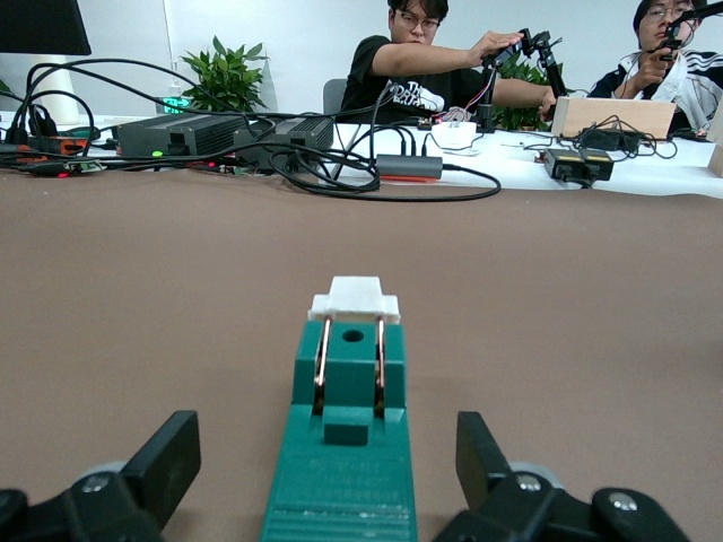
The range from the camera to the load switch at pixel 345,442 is 145 mm.
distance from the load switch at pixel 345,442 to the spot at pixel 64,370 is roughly 166 mm
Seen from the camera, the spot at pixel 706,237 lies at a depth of 431 mm.
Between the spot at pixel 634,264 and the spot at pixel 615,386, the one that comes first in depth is the spot at pixel 615,386.
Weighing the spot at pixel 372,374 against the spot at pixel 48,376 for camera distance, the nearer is the spot at pixel 372,374.
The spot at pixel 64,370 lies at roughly 222 mm from the camera.
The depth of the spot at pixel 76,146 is 680 mm.
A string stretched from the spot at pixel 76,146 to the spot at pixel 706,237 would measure 847 mm.
